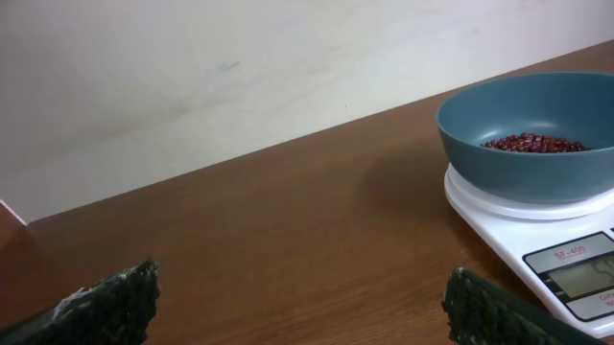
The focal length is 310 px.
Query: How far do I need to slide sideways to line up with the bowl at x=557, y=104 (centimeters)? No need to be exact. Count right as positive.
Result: +26
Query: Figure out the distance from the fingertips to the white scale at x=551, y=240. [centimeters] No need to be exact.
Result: 26
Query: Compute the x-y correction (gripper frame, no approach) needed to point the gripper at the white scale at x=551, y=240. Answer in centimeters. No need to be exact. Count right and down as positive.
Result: [+20, +9]
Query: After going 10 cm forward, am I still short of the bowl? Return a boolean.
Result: True
